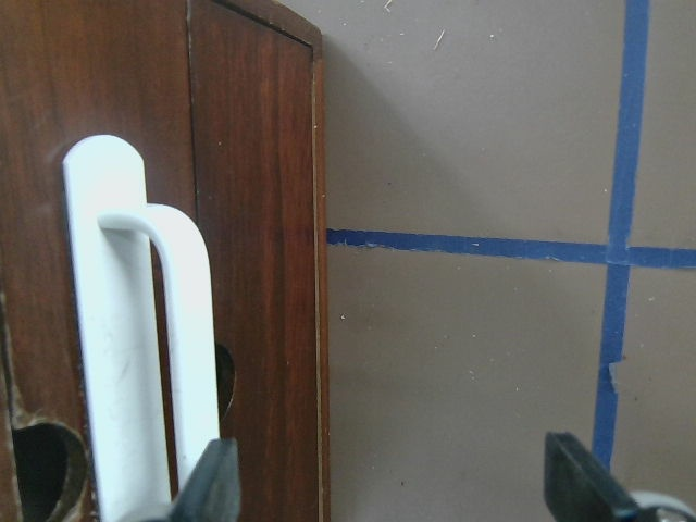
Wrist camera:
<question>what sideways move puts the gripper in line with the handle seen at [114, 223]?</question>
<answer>8.3 cm to the left.</answer>
